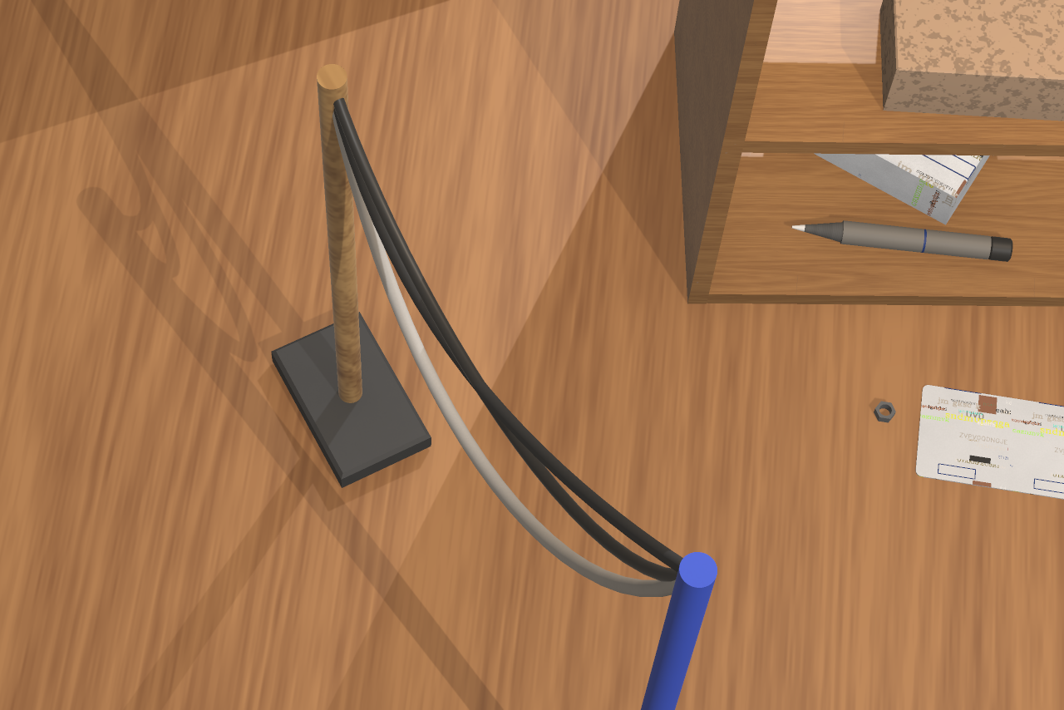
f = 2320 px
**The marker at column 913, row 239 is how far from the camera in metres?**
It's about 1.25 m away.

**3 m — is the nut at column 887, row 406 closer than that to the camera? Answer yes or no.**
Yes.

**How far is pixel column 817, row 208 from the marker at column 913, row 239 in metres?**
I'd say 0.06 m.

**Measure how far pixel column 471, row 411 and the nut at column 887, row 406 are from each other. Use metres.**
Estimated: 0.22 m.

